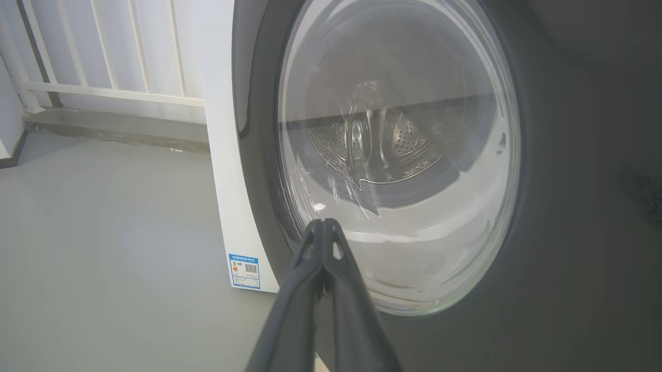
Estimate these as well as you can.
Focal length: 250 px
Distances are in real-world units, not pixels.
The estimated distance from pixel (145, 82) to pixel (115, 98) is 234 mm.
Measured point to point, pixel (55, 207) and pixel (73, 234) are 186 mm apart.
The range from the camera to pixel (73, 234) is 703 mm.
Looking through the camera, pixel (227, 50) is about 344 mm away.
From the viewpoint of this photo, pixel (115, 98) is 1127 mm away.
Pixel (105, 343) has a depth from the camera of 481 mm.
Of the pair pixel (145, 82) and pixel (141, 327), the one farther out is pixel (145, 82).
